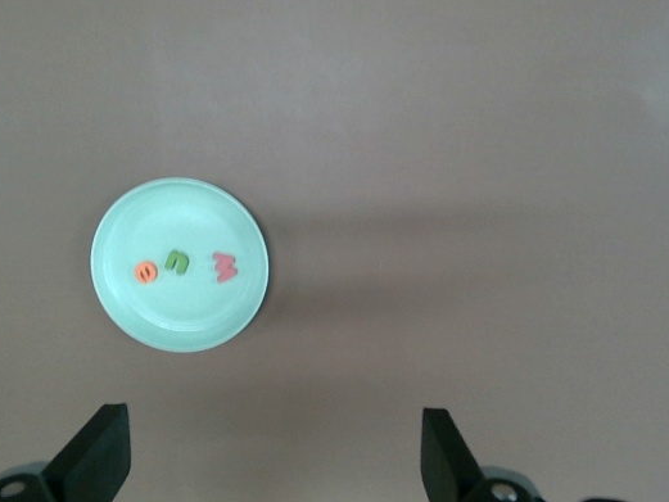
Q1. i need the depth for the spot at (297, 402)
Report lengths in inches. Just the number.
A1. 24.2

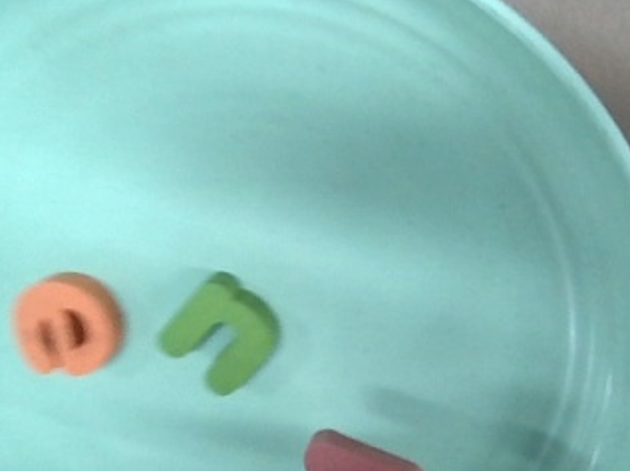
Q2. i need the depth for the spot at (237, 167)
Report lengths in inches. Just the number.
A2. 7.1

